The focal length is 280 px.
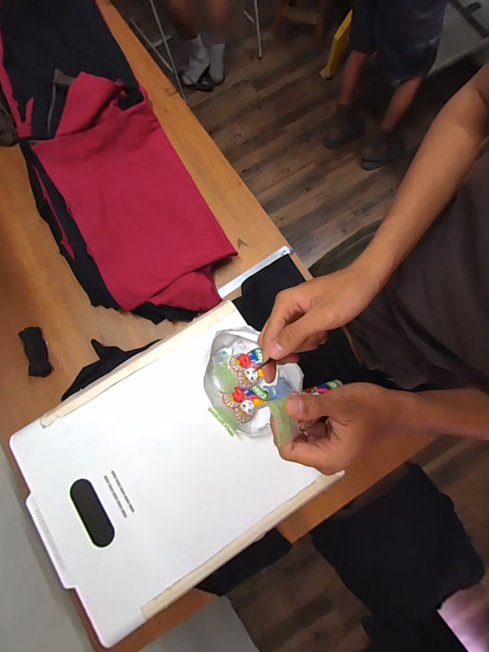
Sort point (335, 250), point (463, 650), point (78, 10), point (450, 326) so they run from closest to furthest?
point (450, 326)
point (335, 250)
point (78, 10)
point (463, 650)

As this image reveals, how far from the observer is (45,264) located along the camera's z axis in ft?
2.57

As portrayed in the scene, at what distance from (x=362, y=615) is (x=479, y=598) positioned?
1.773ft

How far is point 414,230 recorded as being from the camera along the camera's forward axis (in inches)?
11.39

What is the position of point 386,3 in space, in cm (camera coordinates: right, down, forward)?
(49.2, -111.3, 96.2)

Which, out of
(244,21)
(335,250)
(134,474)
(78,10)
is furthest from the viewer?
(244,21)

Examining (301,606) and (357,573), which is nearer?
(357,573)

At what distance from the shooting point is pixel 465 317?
292 millimetres

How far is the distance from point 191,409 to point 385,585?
95.2 centimetres

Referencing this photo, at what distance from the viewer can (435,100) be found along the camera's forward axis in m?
1.54

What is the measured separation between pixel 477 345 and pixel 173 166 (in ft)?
2.70

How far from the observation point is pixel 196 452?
1.756 ft

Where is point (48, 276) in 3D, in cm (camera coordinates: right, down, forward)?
(-55.1, -14.0, 78.2)

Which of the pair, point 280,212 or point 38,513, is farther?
point 280,212

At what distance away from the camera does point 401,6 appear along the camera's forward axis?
975 mm

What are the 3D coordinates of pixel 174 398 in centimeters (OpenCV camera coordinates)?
(-13.9, 14.3, 55.2)

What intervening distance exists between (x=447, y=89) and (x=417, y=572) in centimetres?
224.4

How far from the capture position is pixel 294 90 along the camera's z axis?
1.74 m

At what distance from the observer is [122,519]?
1.643 feet

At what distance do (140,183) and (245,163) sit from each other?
1102 mm

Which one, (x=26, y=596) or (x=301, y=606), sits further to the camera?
(x=301, y=606)

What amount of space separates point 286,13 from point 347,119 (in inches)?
32.97

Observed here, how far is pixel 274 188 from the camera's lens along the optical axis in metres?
1.65
